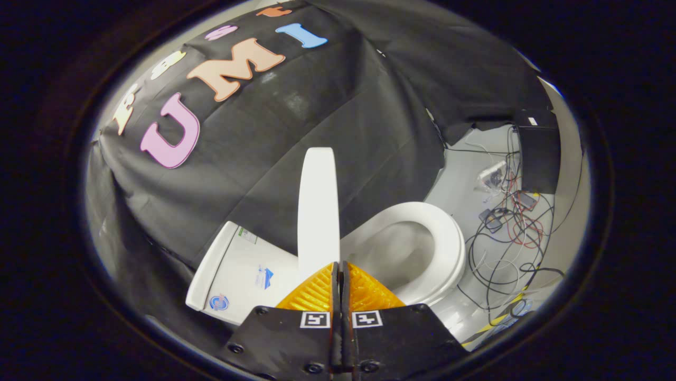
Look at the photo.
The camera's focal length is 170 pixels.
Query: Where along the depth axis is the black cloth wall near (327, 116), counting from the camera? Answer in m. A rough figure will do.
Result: About 0.67 meters
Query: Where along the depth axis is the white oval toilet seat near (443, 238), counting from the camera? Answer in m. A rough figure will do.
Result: About 0.29 meters
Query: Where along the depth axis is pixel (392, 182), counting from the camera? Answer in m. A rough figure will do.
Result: About 0.84 meters
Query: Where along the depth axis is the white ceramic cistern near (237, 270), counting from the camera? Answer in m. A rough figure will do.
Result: About 0.33 meters
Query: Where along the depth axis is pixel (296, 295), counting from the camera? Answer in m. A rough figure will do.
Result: About 0.09 meters
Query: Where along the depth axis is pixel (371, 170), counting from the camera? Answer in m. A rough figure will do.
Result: About 0.79 meters
